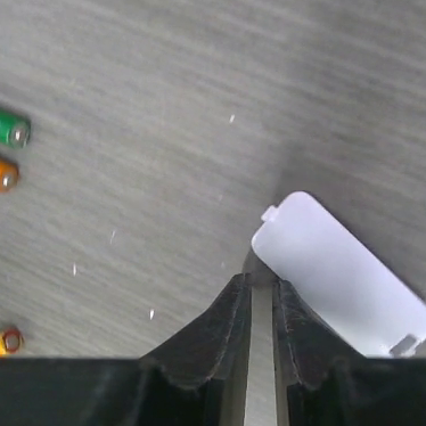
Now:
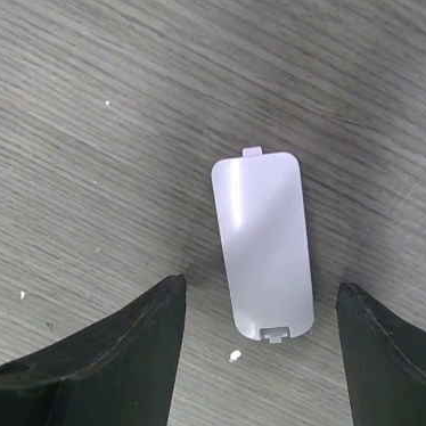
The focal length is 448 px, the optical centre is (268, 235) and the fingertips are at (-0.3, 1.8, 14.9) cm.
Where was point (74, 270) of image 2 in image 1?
[200, 286]
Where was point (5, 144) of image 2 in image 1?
[138, 167]
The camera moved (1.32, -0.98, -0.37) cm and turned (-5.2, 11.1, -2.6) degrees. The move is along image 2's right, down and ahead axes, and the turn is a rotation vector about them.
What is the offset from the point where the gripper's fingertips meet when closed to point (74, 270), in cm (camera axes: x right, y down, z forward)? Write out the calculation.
Same point in image 1: (200, 286)
Lens distortion: small
Corrected for the turn = (200, 286) rotated by (5.2, -11.1, 2.6) degrees = (107, 241)
Parallax in x = 107 − 74 = 33 px
Pixels from centre = 107 − 268 = -161 px
Depth = (focal length × move right − pixels from centre × move ahead) ÷ parallax = (448 × 1.32 − (-161) × (-0.37)) ÷ 33 = (591.36 − 59.57) ÷ 33 = 531.79 ÷ 33 = 16.1 cm
Right of the camera = (x − centre x) × depth ÷ focal length = (74 − 268) × 16.1 ÷ 448 = -7.0 cm
Down from the camera = (y − centre y) × depth ÷ focal length = (270 − 235) × 16.1 ÷ 448 = 1.3 cm
Offset = (right, down, depth) − fingertips = (-7.0, 1.3, 16.1) − (-0.3, 1.8, 14.9) = (-6.7, -0.5, 1.2) cm
Between the fingers? no
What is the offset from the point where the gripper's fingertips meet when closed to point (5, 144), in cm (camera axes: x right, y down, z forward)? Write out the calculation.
Same point in image 1: (138, 167)
Lens distortion: small
Corrected for the turn = (138, 167) rotated by (5.2, -11.1, 2.6) degrees = (38, 109)
Parallax in y = 109 − 144 = -35 px
Pixels from centre = 109 − 235 = -126 px
Depth = (focal length × move down − pixels from centre × move ahead) ÷ parallax = (448 × (-0.98) − (-126) × (-0.37)) ÷ (-35) = (-439.04 − 46.62) ÷ (-35) = -485.66 ÷ (-35) = 13.9 cm
Right of the camera ≈ -8.3 cm
Down from the camera ≈ -2.9 cm
Offset = (right, down, depth) − fingertips = (-8.3, -2.9, 13.9) − (-0.3, 1.8, 14.9) = (-8.0, -4.7, -1.0) cm
Between the fingers? no
